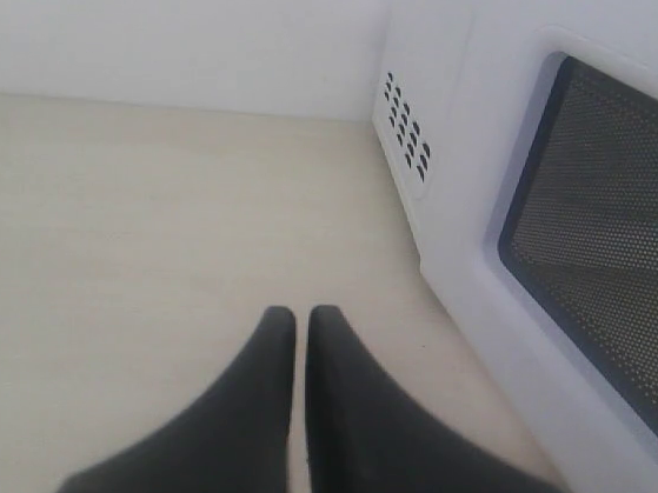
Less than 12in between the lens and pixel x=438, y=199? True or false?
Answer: false
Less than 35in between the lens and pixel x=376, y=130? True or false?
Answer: true
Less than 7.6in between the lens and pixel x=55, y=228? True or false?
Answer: false
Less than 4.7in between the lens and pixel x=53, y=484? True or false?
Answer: false
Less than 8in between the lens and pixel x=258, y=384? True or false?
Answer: true
